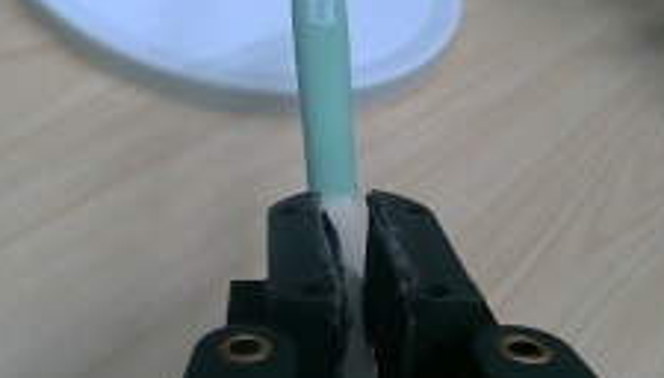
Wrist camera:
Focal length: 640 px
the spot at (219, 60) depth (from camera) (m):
0.235
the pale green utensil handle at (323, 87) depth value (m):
0.122
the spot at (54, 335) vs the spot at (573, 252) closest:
spot at (54, 335)
